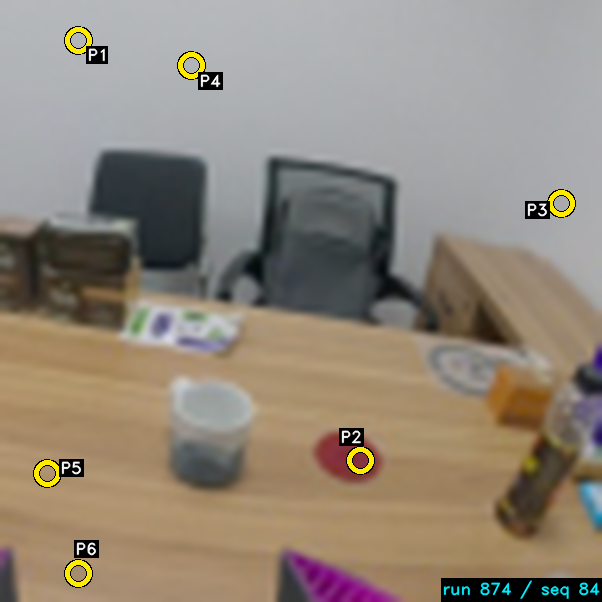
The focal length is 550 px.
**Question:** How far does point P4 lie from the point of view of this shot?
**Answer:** 1.82 m

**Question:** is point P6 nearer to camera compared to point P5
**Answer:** Yes

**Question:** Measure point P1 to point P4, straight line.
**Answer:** 0.43 m

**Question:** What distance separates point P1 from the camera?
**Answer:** 1.73 m

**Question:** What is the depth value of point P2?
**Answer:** 0.70 m

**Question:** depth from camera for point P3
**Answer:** 1.81 m

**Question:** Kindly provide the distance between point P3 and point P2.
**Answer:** 1.54 m

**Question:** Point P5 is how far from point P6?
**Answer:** 0.15 m

